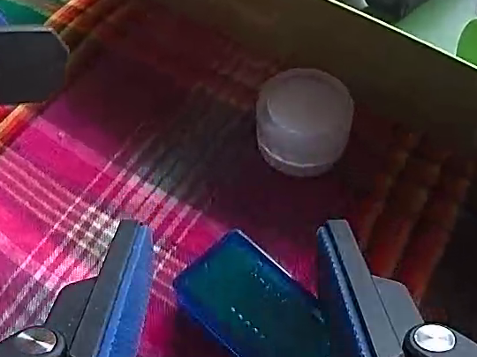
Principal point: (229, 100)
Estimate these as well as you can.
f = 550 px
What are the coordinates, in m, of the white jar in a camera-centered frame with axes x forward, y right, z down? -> (0.146, 0.021, 0.005)
